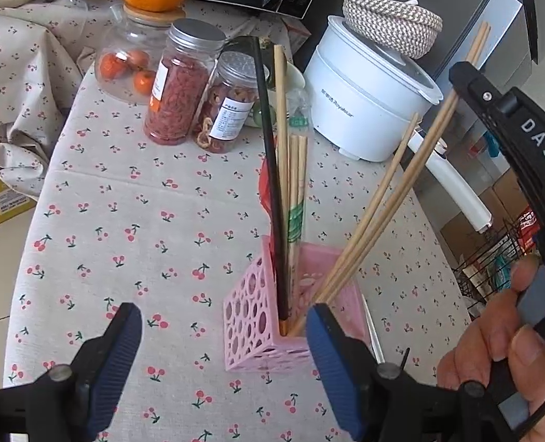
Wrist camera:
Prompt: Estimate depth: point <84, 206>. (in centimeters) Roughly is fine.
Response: 27 cm.

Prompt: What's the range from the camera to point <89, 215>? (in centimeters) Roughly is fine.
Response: Somewhere near 26 cm.

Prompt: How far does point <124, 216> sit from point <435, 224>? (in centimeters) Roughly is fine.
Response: approx 123 cm

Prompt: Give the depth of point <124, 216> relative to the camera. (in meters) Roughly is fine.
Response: Roughly 0.28 m.

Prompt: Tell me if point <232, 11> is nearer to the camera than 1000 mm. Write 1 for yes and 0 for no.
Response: 1

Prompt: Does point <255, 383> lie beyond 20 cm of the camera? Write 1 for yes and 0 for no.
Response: 1

